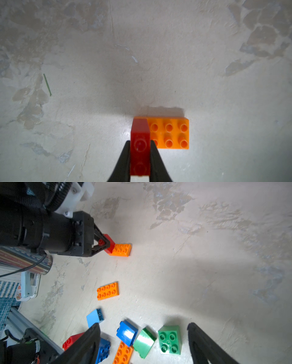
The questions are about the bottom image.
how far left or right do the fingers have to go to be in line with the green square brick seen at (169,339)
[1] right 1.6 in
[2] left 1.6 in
1
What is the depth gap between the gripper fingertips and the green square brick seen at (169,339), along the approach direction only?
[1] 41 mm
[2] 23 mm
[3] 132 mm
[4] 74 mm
1
